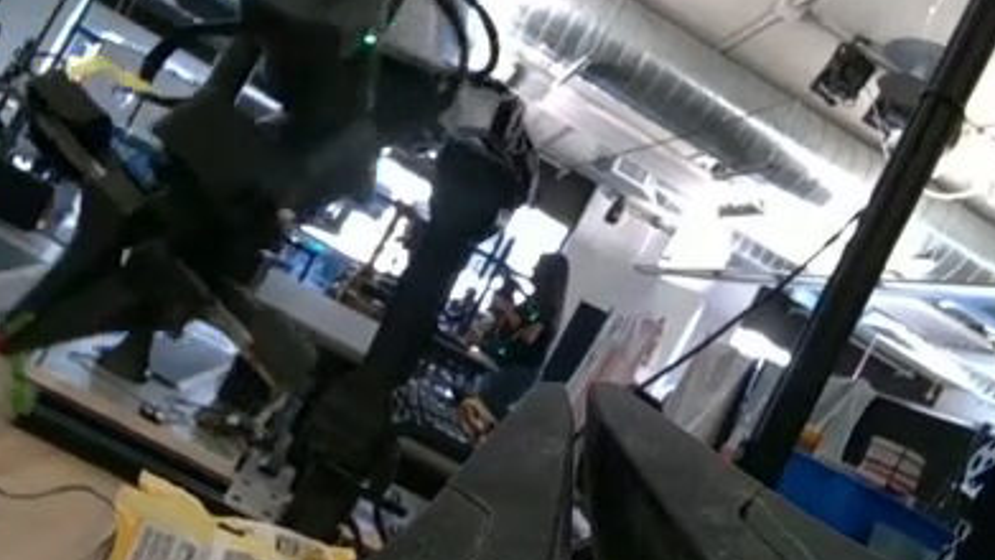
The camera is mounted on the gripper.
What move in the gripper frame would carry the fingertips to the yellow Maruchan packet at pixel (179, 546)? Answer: Using the gripper's own axes, the move from the fingertips to the yellow Maruchan packet at pixel (179, 546) is 16.0 centimetres to the left, 18.3 centimetres down and 21.4 centimetres forward.
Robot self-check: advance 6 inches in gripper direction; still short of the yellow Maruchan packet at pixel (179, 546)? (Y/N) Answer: Y
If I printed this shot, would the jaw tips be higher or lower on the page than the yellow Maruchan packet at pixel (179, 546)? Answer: In the shot, the jaw tips appear higher than the yellow Maruchan packet at pixel (179, 546).
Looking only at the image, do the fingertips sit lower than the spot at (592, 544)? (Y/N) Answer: N.
